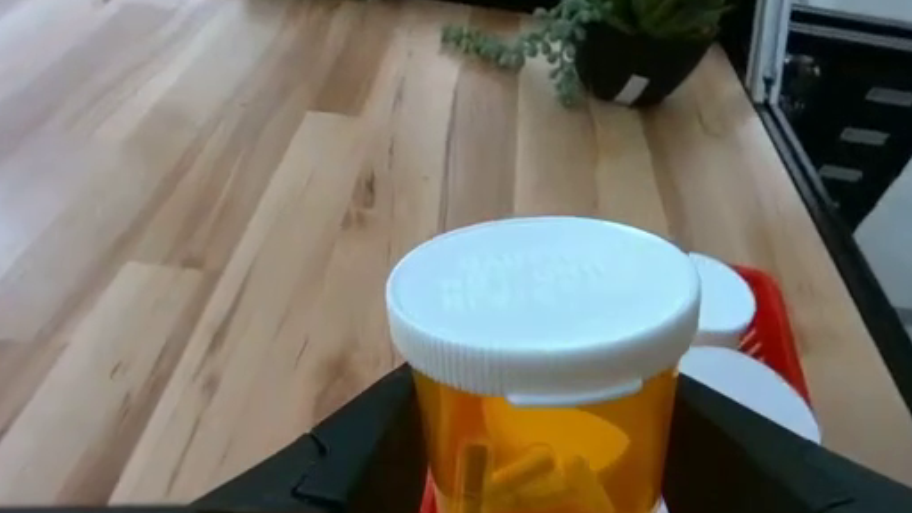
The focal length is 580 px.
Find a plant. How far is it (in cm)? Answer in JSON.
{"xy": [665, 4], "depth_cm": 34.9}
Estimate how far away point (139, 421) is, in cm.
21.0
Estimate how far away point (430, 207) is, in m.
0.319
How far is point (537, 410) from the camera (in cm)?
7.3
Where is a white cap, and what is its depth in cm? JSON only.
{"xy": [544, 305], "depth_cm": 7.9}
